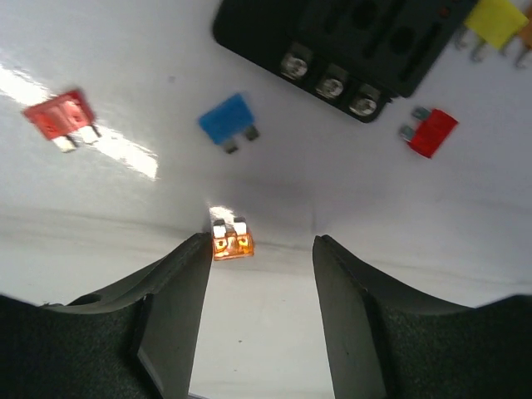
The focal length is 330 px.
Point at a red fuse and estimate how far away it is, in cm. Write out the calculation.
Pixel: (63, 115)
Edge pixels: (52, 99), (73, 150)
Span in pixels = sqrt((73 - 52)^2 + (150 - 99)^2) = 55 px
Actual span: about 1.9 cm
Depth = focal length * actual span / span in pixels = 330 * 1.9 / 55 = 11.4 cm
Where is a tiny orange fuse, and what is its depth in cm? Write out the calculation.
Pixel: (231, 241)
Edge pixels: (231, 226), (234, 258)
Span in pixels = sqrt((234 - 231)^2 + (258 - 226)^2) = 32 px
Actual span: about 1.5 cm
Depth = focal length * actual span / span in pixels = 330 * 1.5 / 32 = 15.5 cm
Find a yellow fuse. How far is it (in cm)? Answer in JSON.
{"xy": [495, 20], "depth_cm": 11.7}
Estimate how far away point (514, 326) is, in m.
0.035
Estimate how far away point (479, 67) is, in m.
0.128
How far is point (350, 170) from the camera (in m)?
0.144
